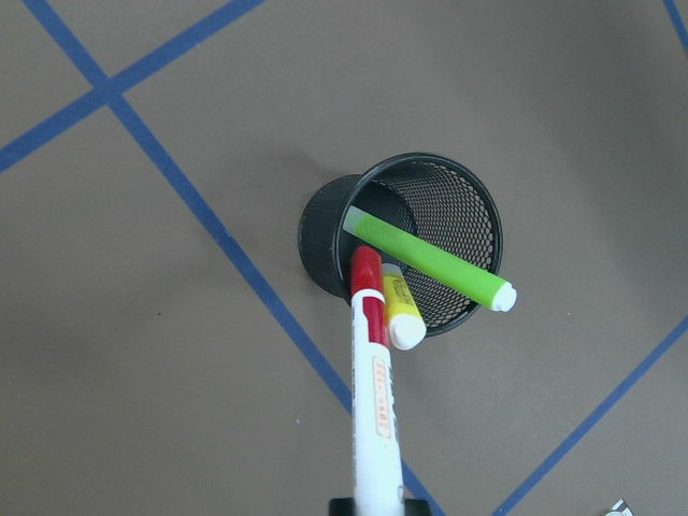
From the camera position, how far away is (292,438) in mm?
331

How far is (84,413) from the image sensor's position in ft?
0.953

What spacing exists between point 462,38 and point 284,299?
8.55 inches

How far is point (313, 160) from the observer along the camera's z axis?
0.320m

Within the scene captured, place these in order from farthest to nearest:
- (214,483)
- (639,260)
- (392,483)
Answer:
1. (639,260)
2. (214,483)
3. (392,483)

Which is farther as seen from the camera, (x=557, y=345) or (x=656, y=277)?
(x=656, y=277)

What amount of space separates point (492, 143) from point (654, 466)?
0.322 metres

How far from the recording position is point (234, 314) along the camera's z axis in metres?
0.313

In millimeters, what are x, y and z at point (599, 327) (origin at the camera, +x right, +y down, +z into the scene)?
(207, 54, 404)

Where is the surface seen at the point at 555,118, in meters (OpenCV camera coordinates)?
(0.158, -0.106, 0.374)

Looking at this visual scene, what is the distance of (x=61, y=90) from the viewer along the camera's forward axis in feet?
0.899

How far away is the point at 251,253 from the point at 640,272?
0.320 metres

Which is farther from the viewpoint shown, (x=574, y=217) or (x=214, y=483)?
(x=574, y=217)

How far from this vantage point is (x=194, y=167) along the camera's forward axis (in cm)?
29.8

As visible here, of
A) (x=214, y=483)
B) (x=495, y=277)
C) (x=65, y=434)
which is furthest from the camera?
(x=214, y=483)

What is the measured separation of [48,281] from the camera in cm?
27.9

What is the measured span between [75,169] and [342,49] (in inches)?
6.93

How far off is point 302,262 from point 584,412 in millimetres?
268

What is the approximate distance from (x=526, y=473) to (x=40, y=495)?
1.111ft

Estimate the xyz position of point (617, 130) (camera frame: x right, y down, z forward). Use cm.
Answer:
(21.6, -10.2, 39.2)

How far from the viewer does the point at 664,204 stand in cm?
41.4

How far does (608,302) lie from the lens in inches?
15.93

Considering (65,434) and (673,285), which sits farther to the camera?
(673,285)
